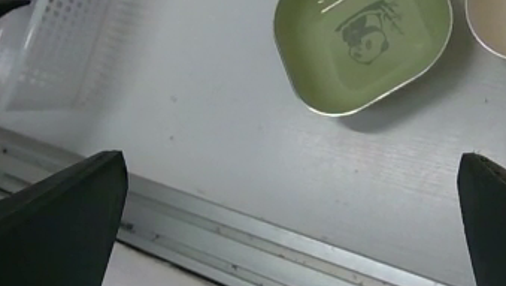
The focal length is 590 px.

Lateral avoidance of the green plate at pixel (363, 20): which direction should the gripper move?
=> left
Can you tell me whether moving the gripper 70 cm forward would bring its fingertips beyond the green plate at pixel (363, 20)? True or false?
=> True.
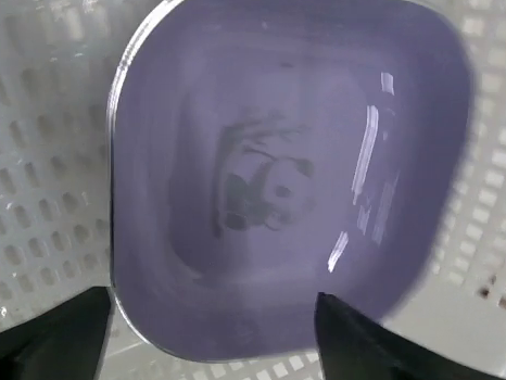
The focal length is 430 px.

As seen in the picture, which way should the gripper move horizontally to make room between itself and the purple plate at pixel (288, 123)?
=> left
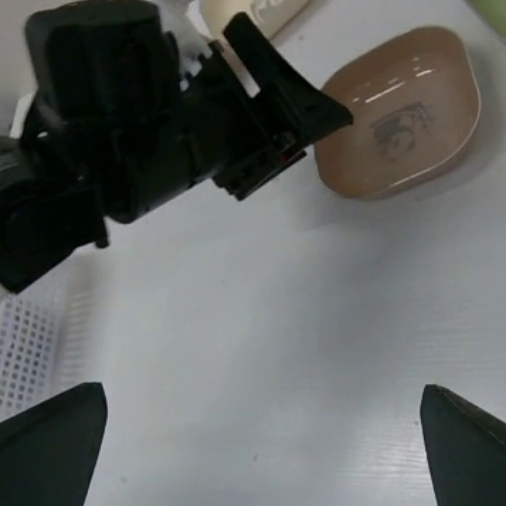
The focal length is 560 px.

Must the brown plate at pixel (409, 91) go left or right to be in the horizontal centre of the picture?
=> left
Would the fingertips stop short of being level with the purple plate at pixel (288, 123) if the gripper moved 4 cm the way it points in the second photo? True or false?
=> True.
